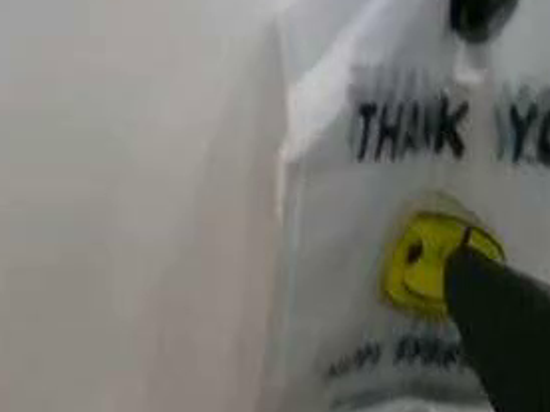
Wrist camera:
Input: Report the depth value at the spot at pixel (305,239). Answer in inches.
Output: The spot at pixel (305,239) sits about 17.4 inches away.
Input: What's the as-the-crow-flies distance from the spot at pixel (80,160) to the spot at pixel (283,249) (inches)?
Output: That's roughly 6.0 inches.
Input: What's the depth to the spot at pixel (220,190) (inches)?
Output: The camera is 19.6 inches from the spot at pixel (220,190).
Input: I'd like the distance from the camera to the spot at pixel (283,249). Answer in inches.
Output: Estimated at 17.1 inches.
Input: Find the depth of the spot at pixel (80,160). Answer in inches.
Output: 17.9 inches, roughly.
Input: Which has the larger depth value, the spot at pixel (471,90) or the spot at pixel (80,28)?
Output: The spot at pixel (471,90), it's more distant.
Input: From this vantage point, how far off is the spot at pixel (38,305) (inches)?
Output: Maybe 18.3 inches.
